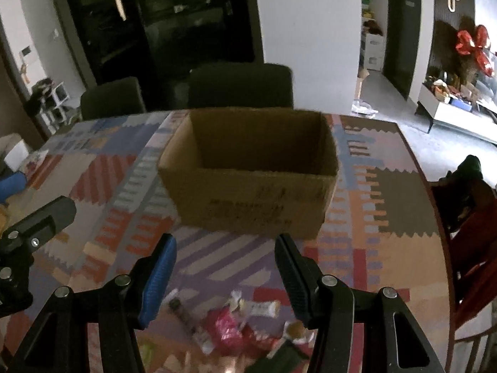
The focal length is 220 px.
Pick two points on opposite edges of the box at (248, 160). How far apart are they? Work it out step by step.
True size ≈ 20.2 cm
Edge pixels: (240, 232), (254, 109)
Size in the image = √((254 - 240)² + (232 - 109)²) = 124 px
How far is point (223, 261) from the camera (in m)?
0.334
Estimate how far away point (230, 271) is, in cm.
32.2
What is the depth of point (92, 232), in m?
0.410
